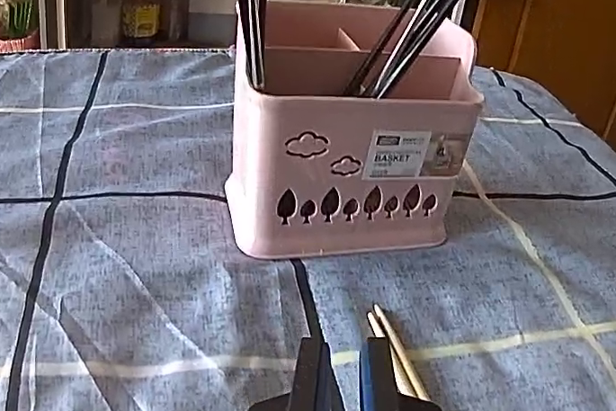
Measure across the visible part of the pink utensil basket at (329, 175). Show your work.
Real span ≈ 17.2 cm
Opposite edges: (346, 252), (365, 7)
Span in the image = √((365 - 346)² + (252 - 7)²) = 246 px
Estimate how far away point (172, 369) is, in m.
0.26
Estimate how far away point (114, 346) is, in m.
0.26
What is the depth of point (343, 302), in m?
0.32
